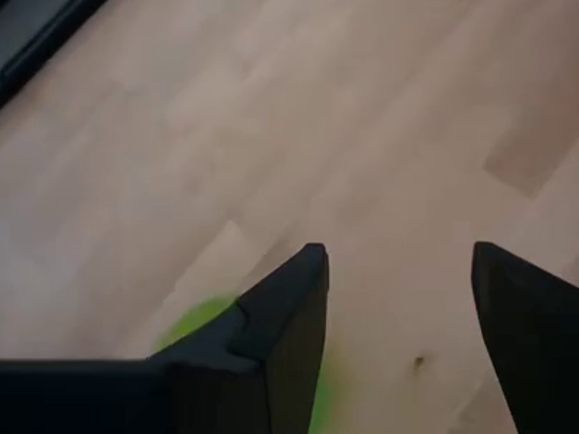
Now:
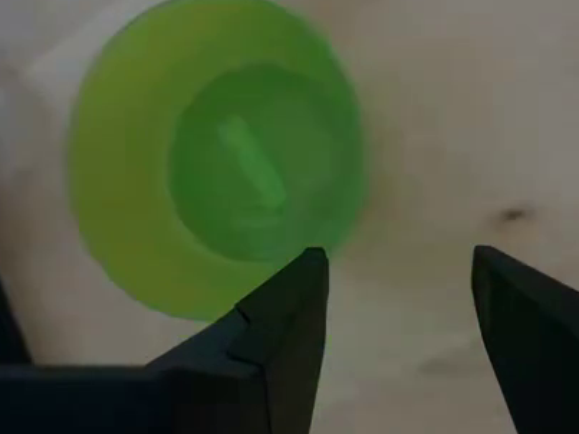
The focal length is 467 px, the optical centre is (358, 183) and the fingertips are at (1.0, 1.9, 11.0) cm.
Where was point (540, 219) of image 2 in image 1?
[436, 360]
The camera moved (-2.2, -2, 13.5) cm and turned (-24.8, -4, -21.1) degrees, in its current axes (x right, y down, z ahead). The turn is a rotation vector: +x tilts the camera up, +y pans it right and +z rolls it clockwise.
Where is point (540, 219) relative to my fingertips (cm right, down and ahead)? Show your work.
Match in image 1: (436, 360)
Lens distortion: small
With the camera's turn undone = (436, 360) rotated by (24.8, 4, 21.1) degrees = (433, 176)
Disparity in x = 433 - 540 = -107 px
Pixels from centre = 433 - 358 = 75 px
Depth = (focal length × move right - pixels from centre × move ahead) / disparity = (467 × (-2.2) - 75 × 13.5) / (-107) = (-1027.4 - 1012.5) / (-107) = -2039.9 / (-107) = 19.1 cm
Right of the camera = (x - centre x) × depth / focal length = (540 - 358) × 19.1 / 467 = 7.4 cm
Down from the camera = (y - centre y) × depth / focal length = (219 - 183) × 19.1 / 467 = 1.5 cm
Offset = (right, down, depth) - fingertips = (7.4, 1.5, 19.1) - (1.0, 1.9, 11.0) = (6.4, -0.4, 8.1) cm
Between the fingers? no
